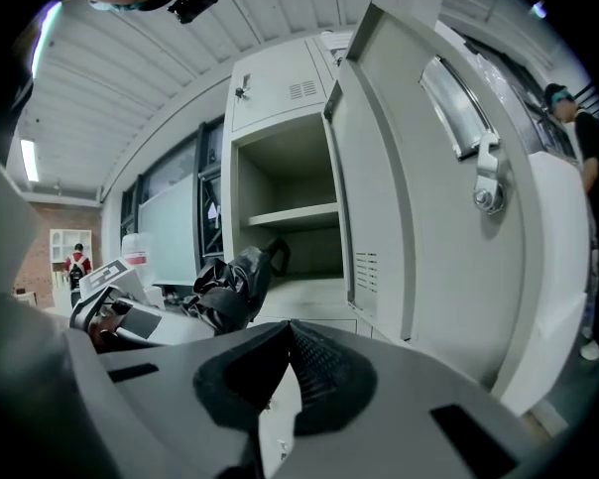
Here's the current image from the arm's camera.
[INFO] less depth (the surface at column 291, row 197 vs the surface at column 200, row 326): the surface at column 200, row 326
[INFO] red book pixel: not visible
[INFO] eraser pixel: no eraser visible
